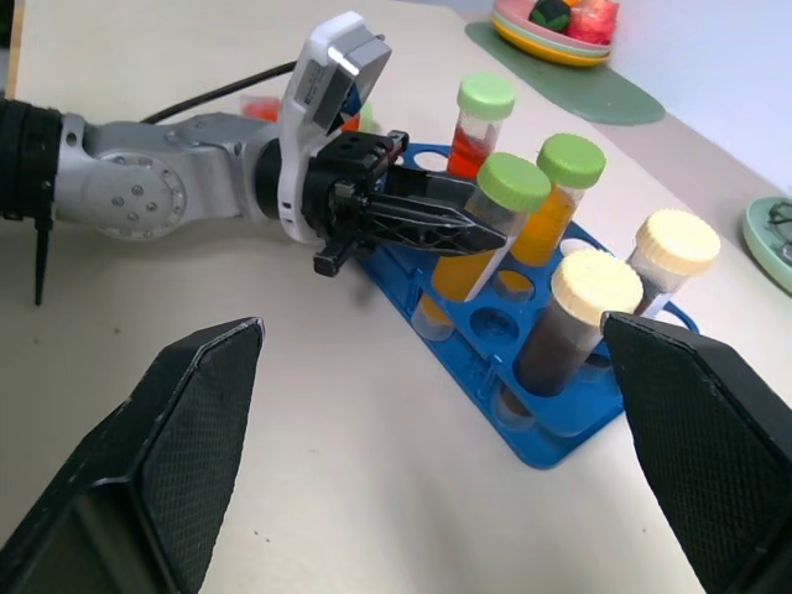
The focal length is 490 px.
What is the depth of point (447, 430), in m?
0.27
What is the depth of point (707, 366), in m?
0.07
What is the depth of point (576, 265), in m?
0.21
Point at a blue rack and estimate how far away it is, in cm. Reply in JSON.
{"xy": [493, 324], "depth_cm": 27.8}
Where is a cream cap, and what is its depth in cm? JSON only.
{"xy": [595, 284], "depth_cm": 20.7}
